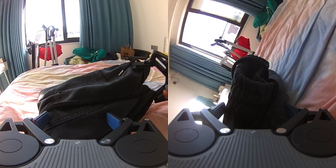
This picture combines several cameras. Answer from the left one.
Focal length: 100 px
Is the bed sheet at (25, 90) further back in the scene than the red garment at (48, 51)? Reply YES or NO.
NO.
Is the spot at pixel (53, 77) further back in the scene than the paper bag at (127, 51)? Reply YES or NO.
NO.
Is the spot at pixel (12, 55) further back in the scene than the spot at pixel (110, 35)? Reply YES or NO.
NO.
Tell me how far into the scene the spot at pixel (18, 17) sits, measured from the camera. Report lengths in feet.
The depth is 3.8 feet.
